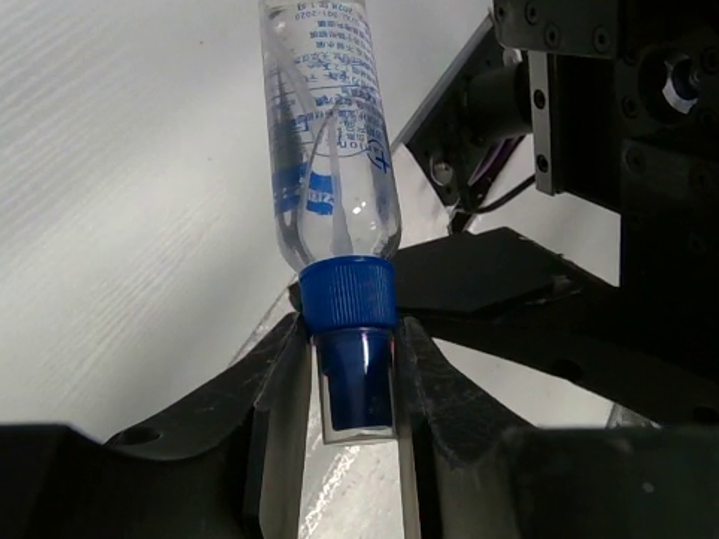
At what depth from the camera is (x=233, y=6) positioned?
36.5 centimetres

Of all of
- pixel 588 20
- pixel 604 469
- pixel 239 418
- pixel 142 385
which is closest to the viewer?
pixel 604 469

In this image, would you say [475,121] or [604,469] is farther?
[475,121]

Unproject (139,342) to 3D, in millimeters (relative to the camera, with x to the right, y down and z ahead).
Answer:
(-118, 39, 317)

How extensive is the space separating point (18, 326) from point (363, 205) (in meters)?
0.21

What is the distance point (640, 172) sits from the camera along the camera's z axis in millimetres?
133

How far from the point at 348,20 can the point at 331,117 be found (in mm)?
33

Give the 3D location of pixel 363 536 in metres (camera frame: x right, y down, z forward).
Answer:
(0.003, 0.196, 0.430)

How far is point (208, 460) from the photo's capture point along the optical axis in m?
0.06

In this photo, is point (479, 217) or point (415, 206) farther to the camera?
point (479, 217)

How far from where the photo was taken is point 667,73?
135 millimetres

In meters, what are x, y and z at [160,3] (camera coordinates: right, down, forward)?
(-0.113, -0.151, 0.331)

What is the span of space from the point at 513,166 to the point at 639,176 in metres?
0.48

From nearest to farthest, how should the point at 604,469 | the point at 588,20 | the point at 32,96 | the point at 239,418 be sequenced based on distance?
the point at 604,469 → the point at 239,418 → the point at 588,20 → the point at 32,96

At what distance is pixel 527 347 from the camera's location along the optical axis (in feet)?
0.47

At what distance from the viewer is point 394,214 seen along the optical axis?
0.15 metres

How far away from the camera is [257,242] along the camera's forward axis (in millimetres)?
372

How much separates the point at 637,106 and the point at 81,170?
0.26 meters

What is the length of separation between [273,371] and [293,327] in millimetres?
28

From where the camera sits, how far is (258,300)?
0.37m

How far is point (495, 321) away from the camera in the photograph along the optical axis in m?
0.14

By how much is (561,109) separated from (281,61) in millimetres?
80

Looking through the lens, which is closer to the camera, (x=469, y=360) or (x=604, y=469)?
(x=604, y=469)
